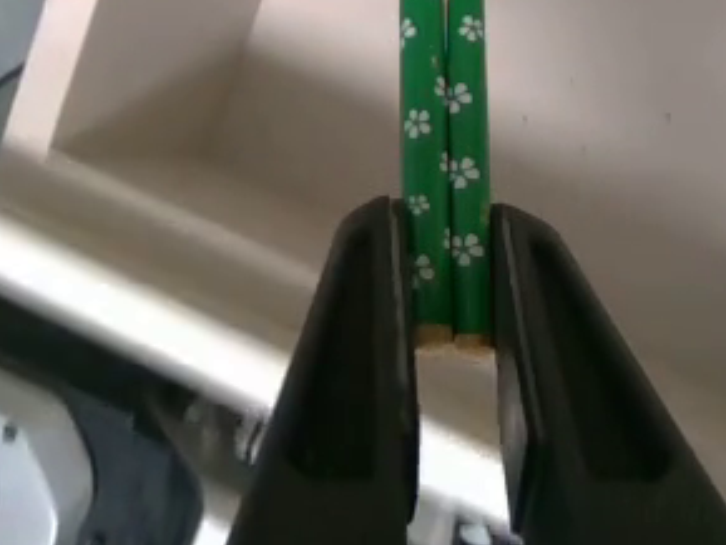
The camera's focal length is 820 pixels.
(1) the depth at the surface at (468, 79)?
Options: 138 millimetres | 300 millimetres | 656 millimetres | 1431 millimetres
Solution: 138 millimetres
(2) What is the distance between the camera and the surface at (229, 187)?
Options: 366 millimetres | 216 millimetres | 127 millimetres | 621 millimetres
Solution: 366 millimetres
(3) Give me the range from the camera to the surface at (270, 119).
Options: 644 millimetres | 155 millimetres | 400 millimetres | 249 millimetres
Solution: 400 millimetres
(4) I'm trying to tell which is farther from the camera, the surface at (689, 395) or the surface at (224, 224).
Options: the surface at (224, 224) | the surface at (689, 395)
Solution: the surface at (689, 395)
